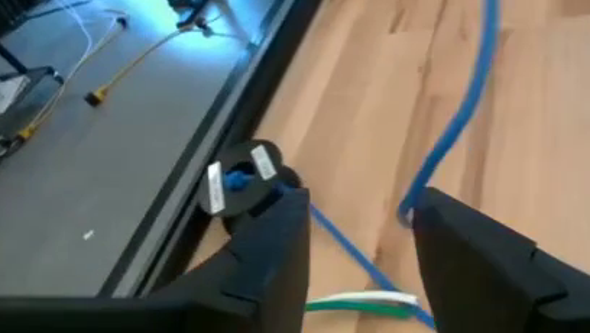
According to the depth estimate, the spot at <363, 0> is 48 centimeters from the camera.
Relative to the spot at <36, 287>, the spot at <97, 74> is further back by 116 centimeters.
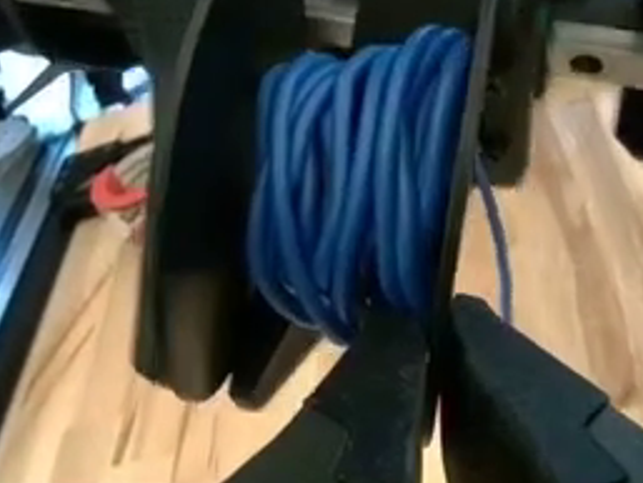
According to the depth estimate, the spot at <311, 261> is 12 centimeters from the camera.
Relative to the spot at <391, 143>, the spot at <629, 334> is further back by 31 centimeters.
